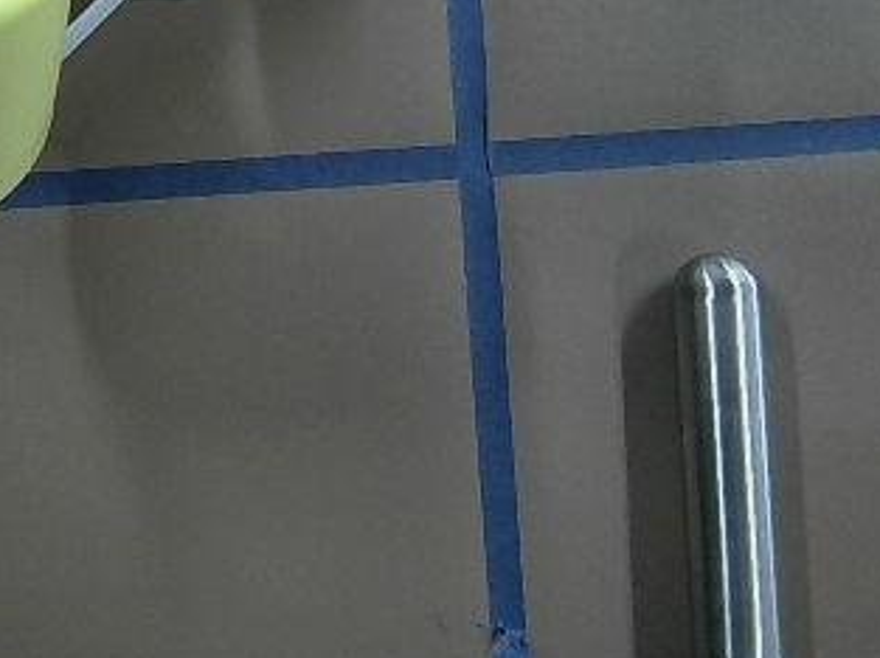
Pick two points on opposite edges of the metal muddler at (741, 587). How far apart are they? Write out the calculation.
Real size: about 2.1 cm
Endpoints: (695, 590), (777, 586)
Size in the image = sqrt((777 - 695)^2 + (590 - 586)^2) = 82 px
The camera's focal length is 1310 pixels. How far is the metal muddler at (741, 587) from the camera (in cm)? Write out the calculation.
Depth = focal length * real size / size in the image = 1310 * 2.1 / 82 = 33.5 cm
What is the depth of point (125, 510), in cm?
35.9
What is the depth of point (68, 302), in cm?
36.1
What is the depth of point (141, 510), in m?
0.359
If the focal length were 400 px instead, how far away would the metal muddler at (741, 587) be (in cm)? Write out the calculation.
Depth = focal length * real size / size in the image = 400 * 2.1 / 82 = 10.2 cm
